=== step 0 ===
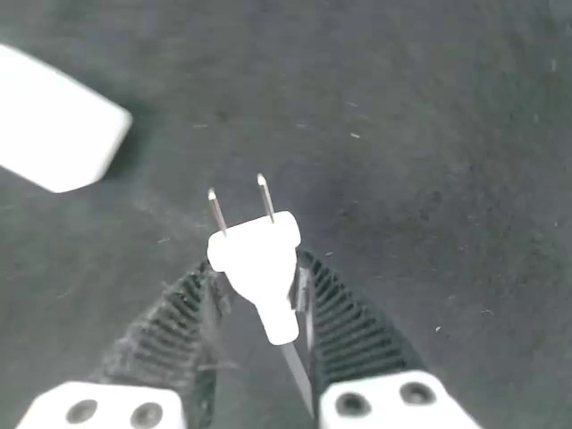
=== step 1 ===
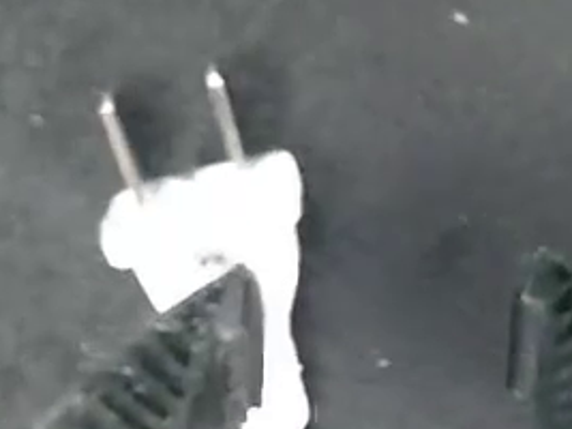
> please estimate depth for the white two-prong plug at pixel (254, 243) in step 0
0.113 meters.
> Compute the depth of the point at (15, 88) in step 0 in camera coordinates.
0.140 meters.
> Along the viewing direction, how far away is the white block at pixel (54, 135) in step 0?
0.142 meters.
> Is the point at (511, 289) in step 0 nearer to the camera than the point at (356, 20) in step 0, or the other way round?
The point at (356, 20) in step 0.
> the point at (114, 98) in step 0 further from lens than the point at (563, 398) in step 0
No.
